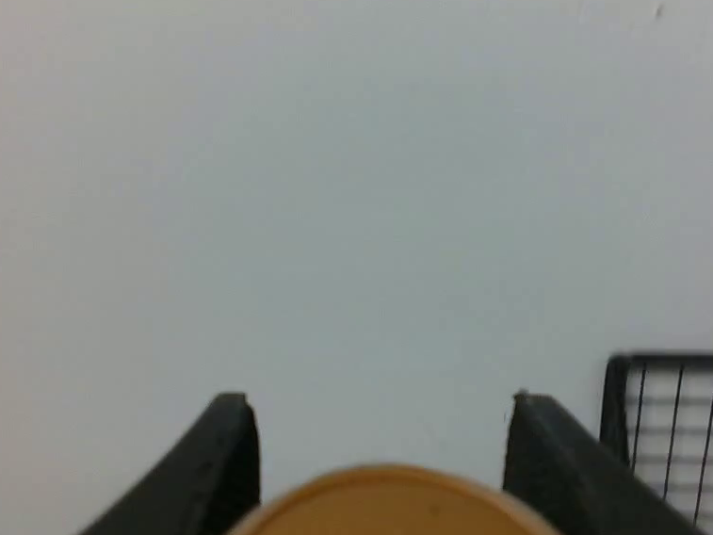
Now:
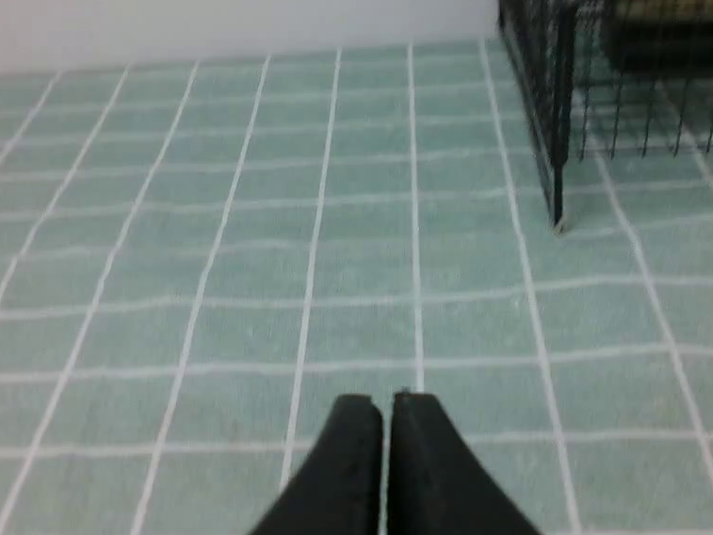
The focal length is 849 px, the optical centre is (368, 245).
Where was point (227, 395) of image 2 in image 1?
out of view
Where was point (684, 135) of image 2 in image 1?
out of view
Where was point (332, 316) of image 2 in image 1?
out of view
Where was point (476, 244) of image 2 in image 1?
out of view
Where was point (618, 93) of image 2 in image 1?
out of view
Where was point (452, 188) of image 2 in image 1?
out of view
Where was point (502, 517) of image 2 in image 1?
on the gripper
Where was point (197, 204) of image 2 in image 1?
out of view
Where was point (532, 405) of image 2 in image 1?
out of view
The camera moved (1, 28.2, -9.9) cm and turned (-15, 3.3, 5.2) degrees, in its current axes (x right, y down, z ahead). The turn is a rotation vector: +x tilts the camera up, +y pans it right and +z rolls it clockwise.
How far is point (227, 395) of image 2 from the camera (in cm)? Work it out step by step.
Same point in image 1: out of view, so can't triangulate
Depth ≈ 33.0 cm
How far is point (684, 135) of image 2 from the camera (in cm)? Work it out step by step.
Same point in image 1: out of view, so can't triangulate
Depth ≈ 46.2 cm
